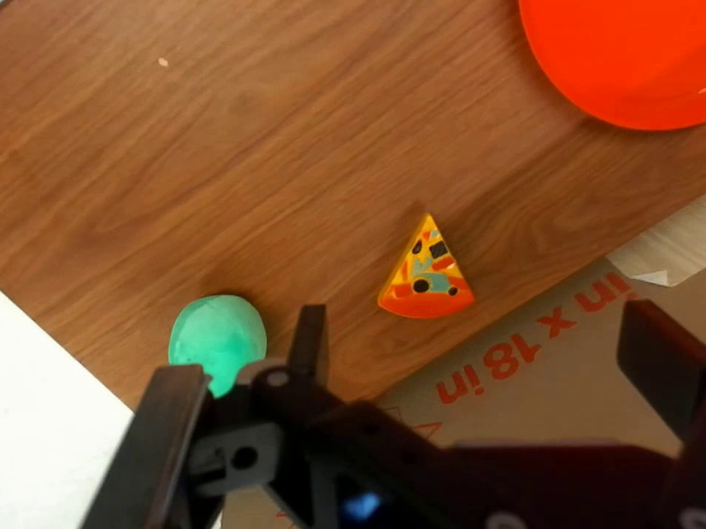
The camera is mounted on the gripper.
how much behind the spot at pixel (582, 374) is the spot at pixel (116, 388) about 7.4 cm
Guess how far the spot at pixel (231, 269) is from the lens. about 36.3 cm
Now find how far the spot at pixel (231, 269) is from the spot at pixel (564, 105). about 23.5 cm
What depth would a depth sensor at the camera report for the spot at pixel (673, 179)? about 33.7 cm
